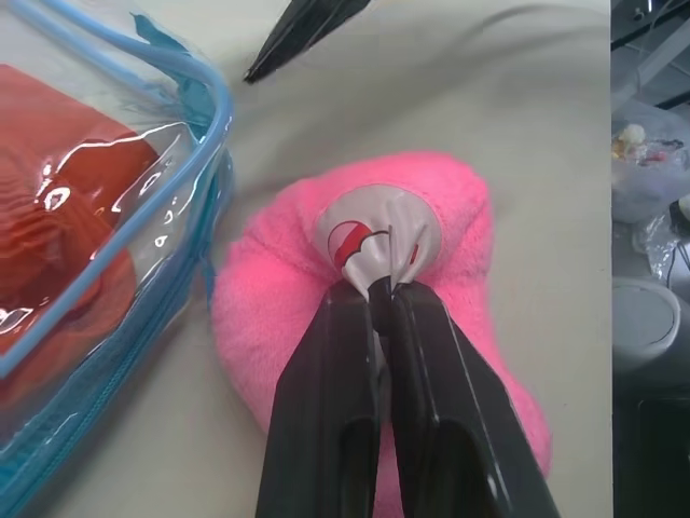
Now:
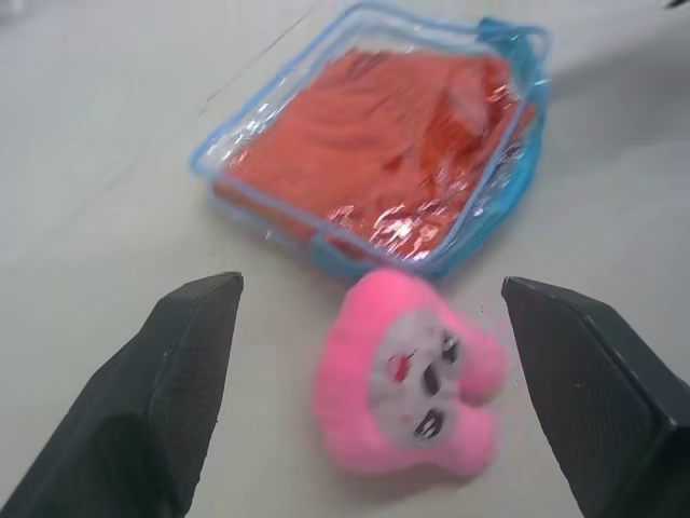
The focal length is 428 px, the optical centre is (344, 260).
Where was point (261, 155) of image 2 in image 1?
out of view
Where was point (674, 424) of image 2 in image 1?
on the gripper
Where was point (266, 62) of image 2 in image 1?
out of view
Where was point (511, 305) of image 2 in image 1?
on the gripper
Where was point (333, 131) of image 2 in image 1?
out of view
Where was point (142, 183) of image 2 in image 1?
out of view
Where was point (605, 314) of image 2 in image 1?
on the gripper
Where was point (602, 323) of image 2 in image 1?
on the gripper
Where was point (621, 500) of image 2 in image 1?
on the gripper
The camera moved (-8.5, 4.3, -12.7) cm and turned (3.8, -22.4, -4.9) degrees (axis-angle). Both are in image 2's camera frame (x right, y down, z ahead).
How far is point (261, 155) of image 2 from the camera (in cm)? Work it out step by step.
Match in image 1: out of view, so can't triangulate
Estimated depth ≈ 29.8 cm
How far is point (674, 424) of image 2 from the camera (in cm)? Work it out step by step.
Match in image 1: it moves with the camera, so can't triangulate
Estimated depth ≈ 5.5 cm
